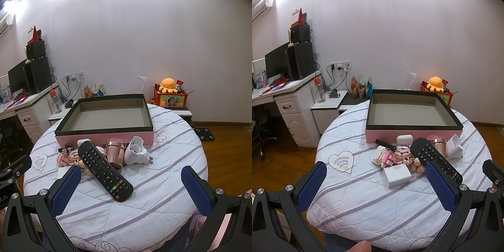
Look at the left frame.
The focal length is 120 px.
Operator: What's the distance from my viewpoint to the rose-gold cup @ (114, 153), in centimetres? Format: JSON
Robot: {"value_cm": 25.7}
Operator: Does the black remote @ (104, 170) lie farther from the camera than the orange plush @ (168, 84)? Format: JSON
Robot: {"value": false}
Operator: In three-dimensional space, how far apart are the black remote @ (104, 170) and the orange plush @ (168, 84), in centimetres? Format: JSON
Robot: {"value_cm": 107.1}
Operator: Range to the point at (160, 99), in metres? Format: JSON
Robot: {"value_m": 1.114}
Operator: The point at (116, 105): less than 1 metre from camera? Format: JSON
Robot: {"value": true}
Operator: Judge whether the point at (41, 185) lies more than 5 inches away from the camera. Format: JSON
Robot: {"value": true}
